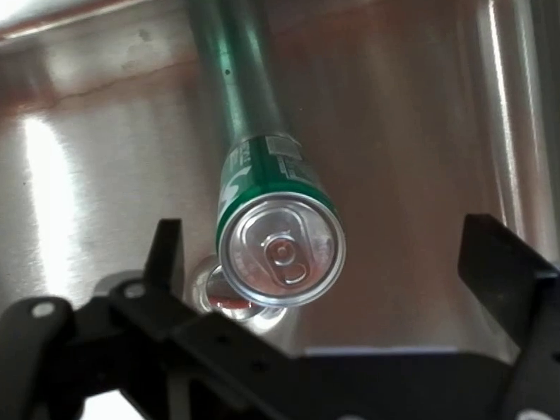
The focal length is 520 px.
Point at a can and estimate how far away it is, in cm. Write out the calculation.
Position in the image: (281, 237)
Edges: (217, 242), (331, 201)
Span in the image = √((331 − 217)² + (242 − 201)²) = 121 px
Real span ≈ 5.1 cm
Distance from the camera = focal length × real span ÷ span in the image = 520 × 5.1 ÷ 121 = 21.9 cm
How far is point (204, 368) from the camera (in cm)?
8.6
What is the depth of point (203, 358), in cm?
8.7
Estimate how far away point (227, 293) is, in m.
0.330
